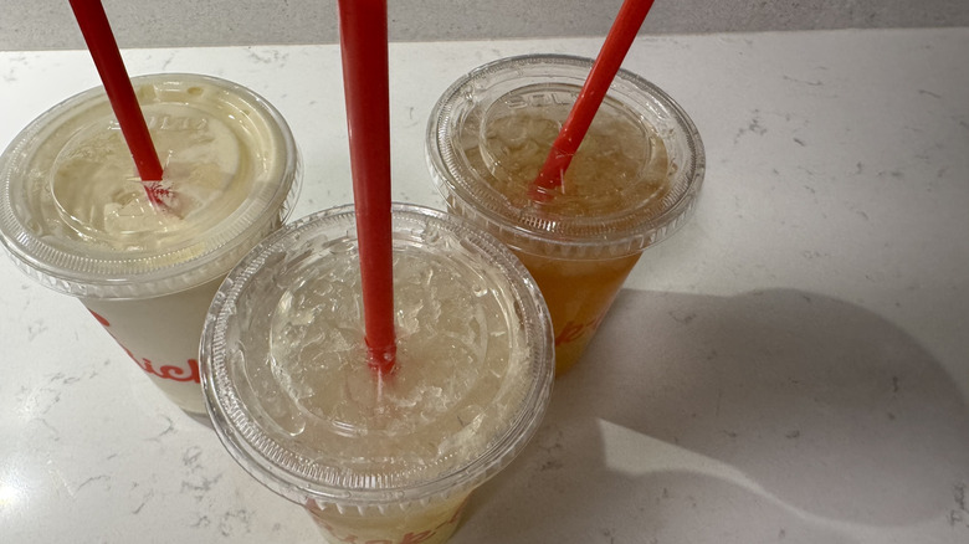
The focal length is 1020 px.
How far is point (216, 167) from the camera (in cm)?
33.5
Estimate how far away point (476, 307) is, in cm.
31.7
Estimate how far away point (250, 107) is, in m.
0.35
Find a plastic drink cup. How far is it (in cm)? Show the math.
Pixel: (591, 194)
Edge pixels: (467, 75), (639, 256)
Size in pixels = sqrt((639 - 467)^2 + (256 - 75)^2) = 250 px
True size ≈ 8.6 cm
Distance from the camera = focal length * true size / size in pixels = 1020 * 8.6 / 250 = 35.1 cm
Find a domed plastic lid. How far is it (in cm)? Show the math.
Pixel: (333, 386)
Edge pixels: (204, 376), (552, 352)
Size in pixels = sqrt((552 - 204)^2 + (376 - 352)^2) = 349 px
True size ≈ 10.3 cm
Distance from the camera = focal length * true size / size in pixels = 1020 * 10.3 / 349 = 30.1 cm
